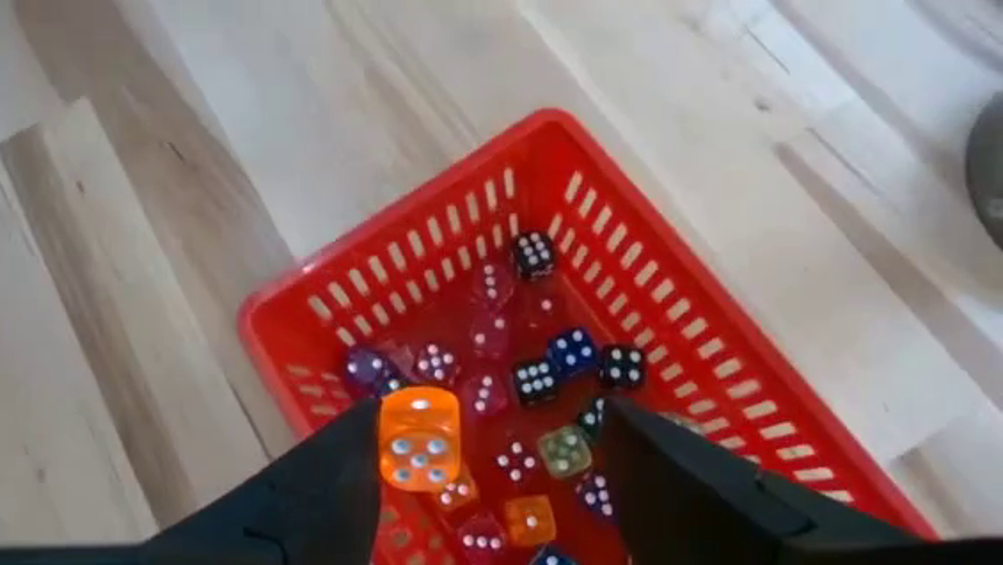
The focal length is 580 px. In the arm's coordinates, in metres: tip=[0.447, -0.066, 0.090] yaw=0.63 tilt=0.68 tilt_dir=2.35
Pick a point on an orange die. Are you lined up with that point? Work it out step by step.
Orange die: at (531, 525)
Going straight down, the gripper lands at: (511, 453)
Gap right in the picture ≈ 0.006 m
Gap up in the picture ≈ -0.023 m
Picture right, in the arm's axes = (cos(yaw), sin(yaw)) = (cos(0.63), sin(0.63)) = (0.808, 0.589)
Picture up, in the arm's axes = (-sin(yaw), cos(yaw)) = (-0.589, 0.808)
Move = gap right * picture right + gap up * picture up = 0.006 * (0.808, 0.589) + (-0.023) * (-0.589, 0.808) = (0.018, -0.015) m
Goal = tip + move = (0.447, -0.066) + (0.018, -0.015) = (0.465, -0.081) m
Distance to move = sqrt(0.018^2 + (-0.015)^2) = 0.023 m
Lined up (within 0.02 m)? 0.023 >= 0.02, so no
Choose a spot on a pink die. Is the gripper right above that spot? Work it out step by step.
Pink die: at (437, 363)
Going straight down, the gripper lands at: (511, 453)
Gap right in the picture ≈ -0.025 m
Gap up in the picture ≈ 0.030 m
Picture right, in the arm's axes = (cos(yaw), sin(yaw)) = (cos(0.63), sin(0.63)) = (0.808, 0.589)
Picture up, in the arm's axes = (-sin(yaw), cos(yaw)) = (-0.589, 0.808)
Move = gap right * picture right + gap up * picture up = -0.025 * (0.808, 0.589) + 0.030 * (-0.589, 0.808) = (-0.038, 0.010) m
Goal = tip + move = (0.447, -0.066) + (-0.038, 0.010) = (0.409, -0.056) m
Distance to move = sqrt((-0.038)^2 + 0.010^2) = 0.039 m
Lined up (within 0.02 m)? 0.039 >= 0.02, so no
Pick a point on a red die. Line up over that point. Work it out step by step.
Red die: at (492, 292)
Going straight down, the gripper lands at: (511, 453)
Gap right in the picture ≈ -0.005 m
Gap up in the picture ≈ 0.057 m
Picture right, in the arm's axes = (cos(yaw), sin(yaw)) = (cos(0.63), sin(0.63)) = (0.808, 0.589)
Picture up, in the arm's axes = (-sin(yaw), cos(yaw)) = (-0.589, 0.808)
Move = gap right * picture right + gap up * picture up = -0.005 * (0.808, 0.589) + 0.057 * (-0.589, 0.808) = (-0.038, 0.043) m
Goal = tip + move = (0.447, -0.066) + (-0.038, 0.043) = (0.409, -0.023) m
Distance to move = sqrt((-0.038)^2 + 0.043^2) = 0.057 m
Lined up before the move (within 0.02 m)? 0.057 >= 0.02, so no
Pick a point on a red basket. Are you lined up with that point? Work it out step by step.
Red basket: at (544, 183)
Going straight down, the gripper lands at: (511, 453)
Gap right in the picture ≈ 0.013 m
Gap up in the picture ≈ 0.083 m
Picture right, in the arm's axes = (cos(yaw), sin(yaw)) = (cos(0.63), sin(0.63)) = (0.808, 0.589)
Picture up, in the arm's axes = (-sin(yaw), cos(yaw)) = (-0.589, 0.808)
Move = gap right * picture right + gap up * picture up = 0.013 * (0.808, 0.589) + 0.083 * (-0.589, 0.808) = (-0.038, 0.075) m
Goal = tip + move = (0.447, -0.066) + (-0.038, 0.075) = (0.409, 0.009) m
Distance to move = sqrt((-0.038)^2 + 0.075^2) = 0.084 m
Lined up (within 0.02 m)? 0.084 >= 0.02, so no
